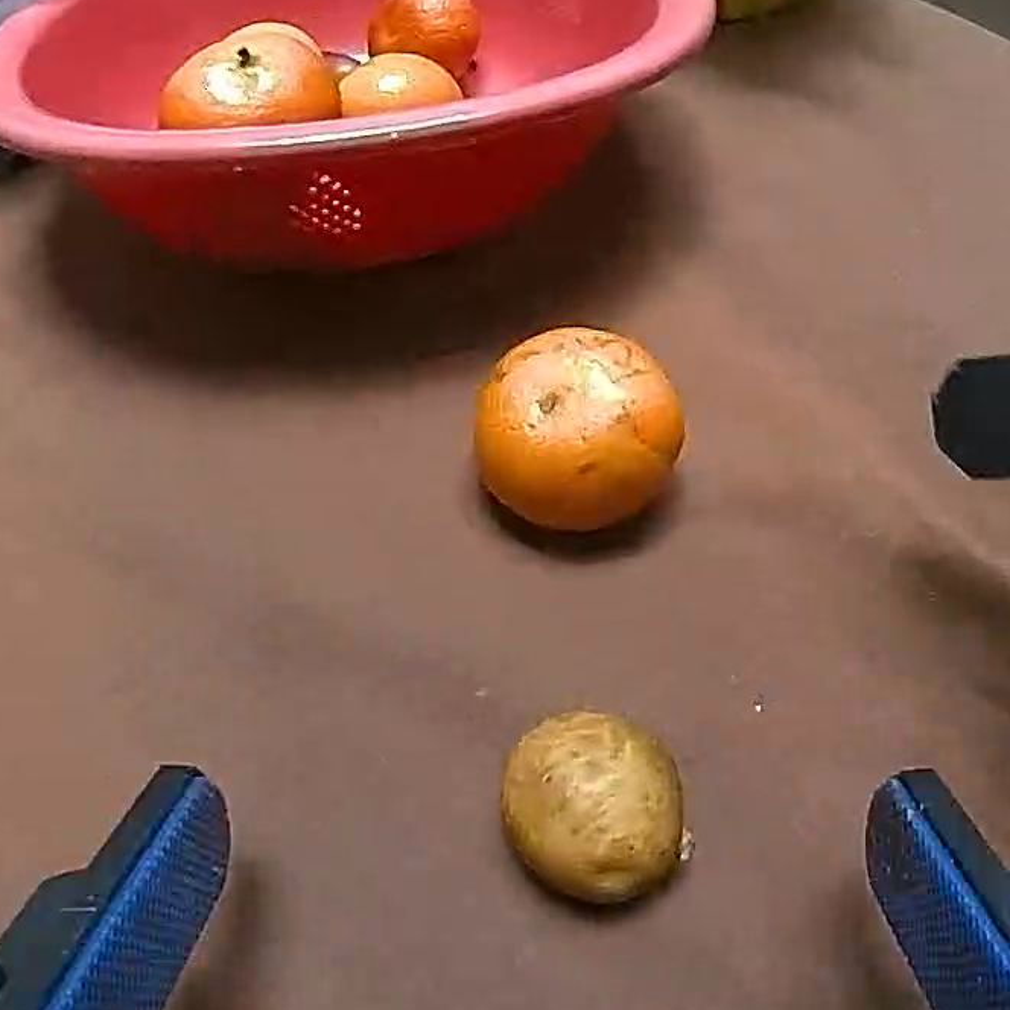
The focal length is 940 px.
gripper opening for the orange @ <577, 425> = 0.036 m
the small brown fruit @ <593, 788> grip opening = 0.024 m
